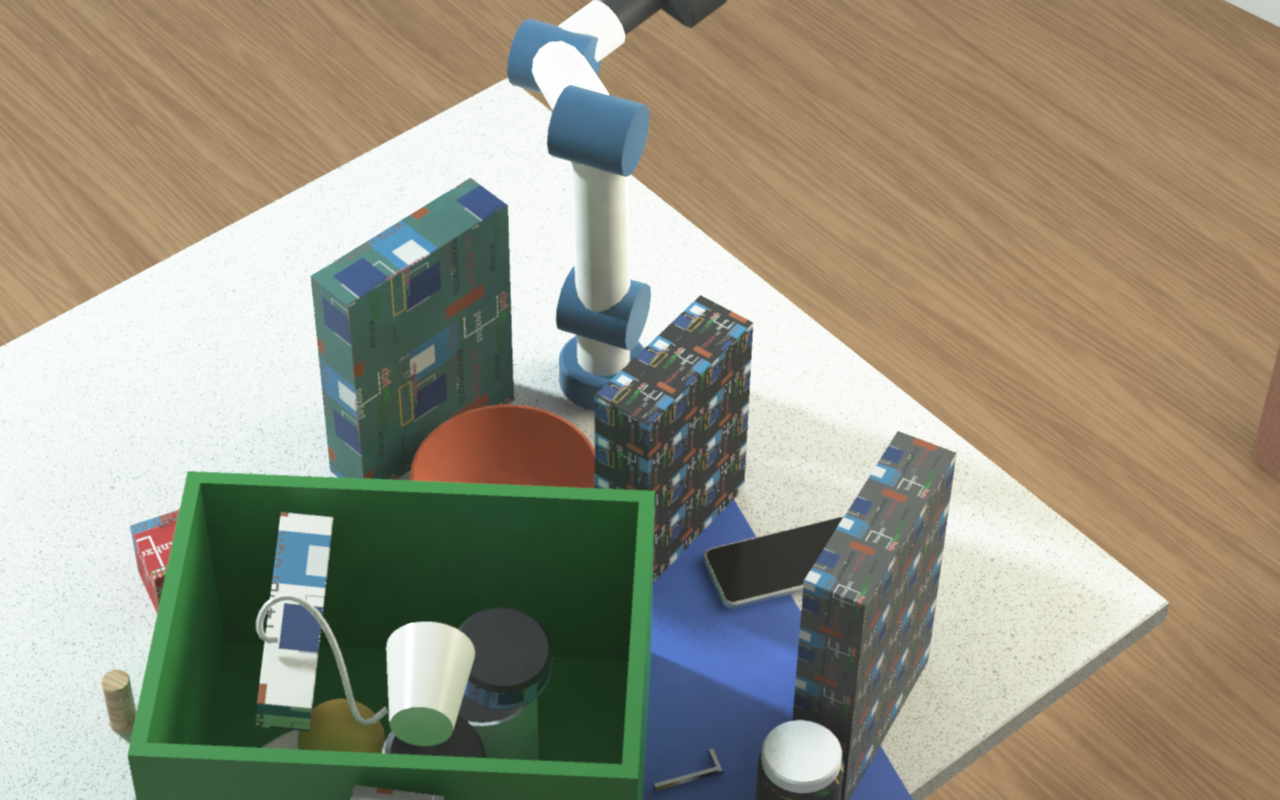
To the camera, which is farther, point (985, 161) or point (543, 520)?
point (985, 161)

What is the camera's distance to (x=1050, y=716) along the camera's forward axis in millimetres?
3608

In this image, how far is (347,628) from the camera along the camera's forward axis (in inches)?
100.50

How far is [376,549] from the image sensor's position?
2.471 meters

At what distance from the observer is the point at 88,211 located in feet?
13.895

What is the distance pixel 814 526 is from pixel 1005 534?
181 millimetres

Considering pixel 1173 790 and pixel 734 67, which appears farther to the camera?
pixel 734 67

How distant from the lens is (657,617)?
8.547 feet

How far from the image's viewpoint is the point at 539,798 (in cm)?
223.7

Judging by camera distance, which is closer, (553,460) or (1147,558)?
(553,460)

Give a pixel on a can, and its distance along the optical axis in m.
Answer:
[507,658], 2.380 m

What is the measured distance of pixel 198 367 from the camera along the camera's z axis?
110.96 inches

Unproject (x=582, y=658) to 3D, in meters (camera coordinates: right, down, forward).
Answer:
(-0.052, 0.234, 2.567)

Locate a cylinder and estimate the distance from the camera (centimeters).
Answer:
(119,700), 247.3 centimeters

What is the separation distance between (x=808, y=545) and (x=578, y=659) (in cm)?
25.1

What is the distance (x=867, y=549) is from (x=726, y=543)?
0.387 metres

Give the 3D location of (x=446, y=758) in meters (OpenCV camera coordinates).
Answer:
(-0.152, 0.281, 2.222)

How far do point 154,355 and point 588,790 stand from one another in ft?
2.713

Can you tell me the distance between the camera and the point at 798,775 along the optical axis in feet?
7.561
